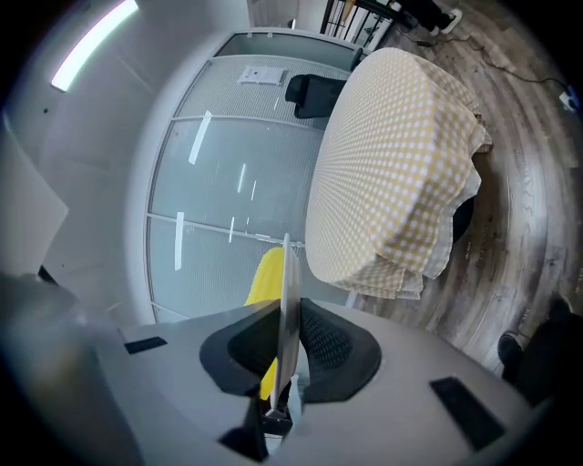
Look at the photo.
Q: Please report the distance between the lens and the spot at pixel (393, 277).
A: Roughly 28.1 centimetres.
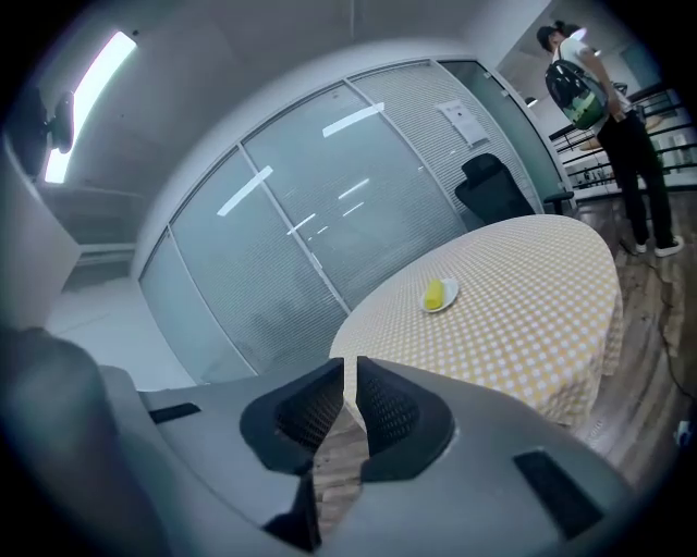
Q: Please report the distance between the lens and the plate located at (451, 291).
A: Roughly 44.6 centimetres.
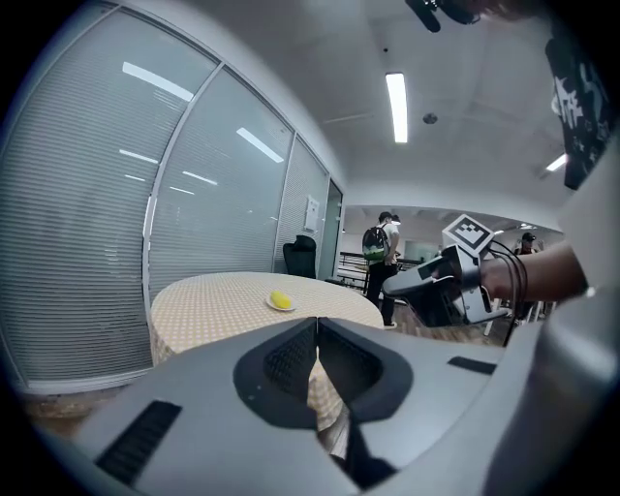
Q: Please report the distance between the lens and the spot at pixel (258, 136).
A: Roughly 108.0 centimetres.
